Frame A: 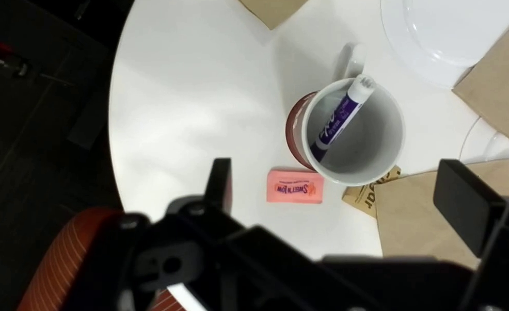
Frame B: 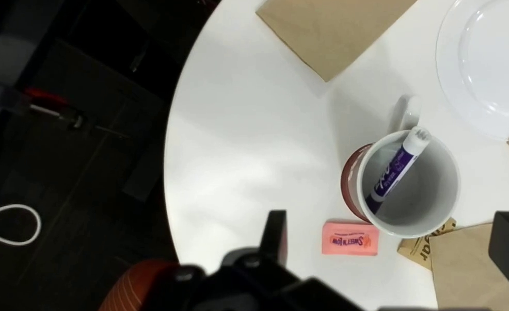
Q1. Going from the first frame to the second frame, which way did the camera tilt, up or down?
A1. up

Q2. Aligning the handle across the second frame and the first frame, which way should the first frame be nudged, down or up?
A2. down

